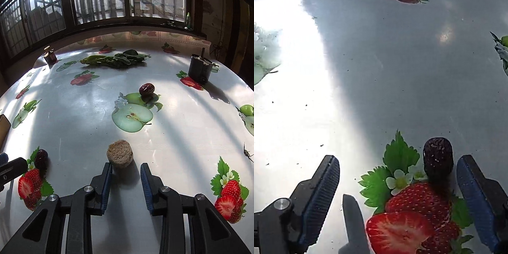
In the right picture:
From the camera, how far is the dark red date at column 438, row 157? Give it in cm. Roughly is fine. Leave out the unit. 13
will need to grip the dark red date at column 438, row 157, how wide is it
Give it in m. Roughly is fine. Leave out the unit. 0.02
